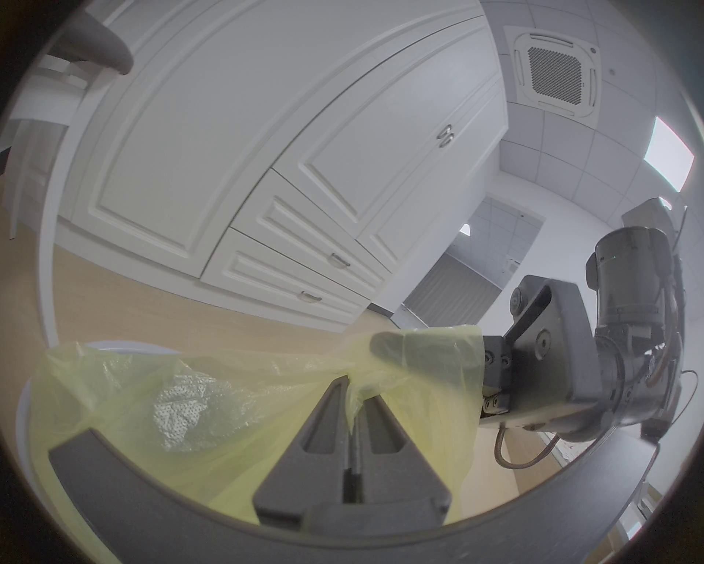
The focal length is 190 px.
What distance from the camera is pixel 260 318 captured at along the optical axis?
2.203 feet

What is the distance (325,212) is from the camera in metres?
0.57

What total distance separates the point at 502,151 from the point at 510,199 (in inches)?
27.81

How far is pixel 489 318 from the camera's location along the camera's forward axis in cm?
188.4

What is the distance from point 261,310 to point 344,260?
362 millimetres

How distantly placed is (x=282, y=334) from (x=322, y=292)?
0.23 meters

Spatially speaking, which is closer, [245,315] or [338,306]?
[245,315]

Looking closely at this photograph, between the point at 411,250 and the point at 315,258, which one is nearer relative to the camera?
the point at 315,258

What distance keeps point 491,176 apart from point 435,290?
4.79 meters

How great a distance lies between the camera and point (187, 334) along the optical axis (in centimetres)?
37.6

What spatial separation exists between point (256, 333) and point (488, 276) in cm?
712.3

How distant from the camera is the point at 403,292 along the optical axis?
8.254ft

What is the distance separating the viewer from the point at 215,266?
46.3 centimetres

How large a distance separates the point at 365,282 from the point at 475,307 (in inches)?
249.11

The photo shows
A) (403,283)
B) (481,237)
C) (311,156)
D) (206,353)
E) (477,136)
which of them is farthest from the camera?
(481,237)

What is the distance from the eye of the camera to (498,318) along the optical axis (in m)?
1.83

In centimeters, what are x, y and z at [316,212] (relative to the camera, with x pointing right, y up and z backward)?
(-10.8, 21.5, -55.3)

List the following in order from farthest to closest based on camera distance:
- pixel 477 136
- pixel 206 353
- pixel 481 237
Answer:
pixel 481 237, pixel 477 136, pixel 206 353

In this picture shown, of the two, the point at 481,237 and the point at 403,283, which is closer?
the point at 403,283

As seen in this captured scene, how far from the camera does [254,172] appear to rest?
0.39 m

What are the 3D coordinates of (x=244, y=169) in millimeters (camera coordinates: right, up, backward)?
(-254, 269, -372)

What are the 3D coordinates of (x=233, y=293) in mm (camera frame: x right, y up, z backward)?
(-378, -34, -550)

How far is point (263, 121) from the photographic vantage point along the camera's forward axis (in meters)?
0.33
